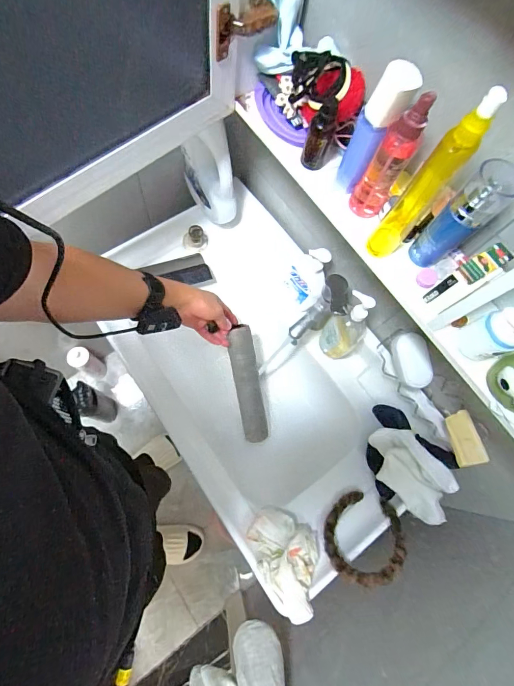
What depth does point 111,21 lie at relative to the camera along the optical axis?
0.346 metres

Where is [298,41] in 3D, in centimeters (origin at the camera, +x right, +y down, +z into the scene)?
(5.7, -42.3, 48.3)

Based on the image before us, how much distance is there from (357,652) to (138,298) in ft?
2.536

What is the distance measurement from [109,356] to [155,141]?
1.144m

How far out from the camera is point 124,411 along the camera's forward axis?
4.804ft

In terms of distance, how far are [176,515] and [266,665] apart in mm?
703

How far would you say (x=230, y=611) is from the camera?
1.272m

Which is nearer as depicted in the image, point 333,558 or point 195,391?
point 333,558

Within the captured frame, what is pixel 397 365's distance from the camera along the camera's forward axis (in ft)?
2.156

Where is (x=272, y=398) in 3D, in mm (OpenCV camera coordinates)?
(36, 132, 854)

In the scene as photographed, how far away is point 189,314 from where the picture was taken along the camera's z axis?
2.129 feet

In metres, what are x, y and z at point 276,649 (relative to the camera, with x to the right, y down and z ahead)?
(0.039, 0.616, 0.731)

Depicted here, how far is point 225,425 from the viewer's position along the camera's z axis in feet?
2.696

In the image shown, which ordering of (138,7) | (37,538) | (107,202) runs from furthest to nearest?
(107,202) → (138,7) → (37,538)

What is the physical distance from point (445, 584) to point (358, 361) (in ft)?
1.483

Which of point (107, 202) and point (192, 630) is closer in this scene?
point (107, 202)

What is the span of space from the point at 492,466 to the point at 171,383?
67.4 cm

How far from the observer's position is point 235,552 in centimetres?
134.1

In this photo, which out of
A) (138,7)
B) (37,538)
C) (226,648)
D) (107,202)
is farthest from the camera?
(226,648)

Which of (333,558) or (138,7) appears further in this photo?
(333,558)

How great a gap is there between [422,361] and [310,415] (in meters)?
0.286

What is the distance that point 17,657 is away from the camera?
24.3cm

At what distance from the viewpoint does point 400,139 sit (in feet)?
1.287
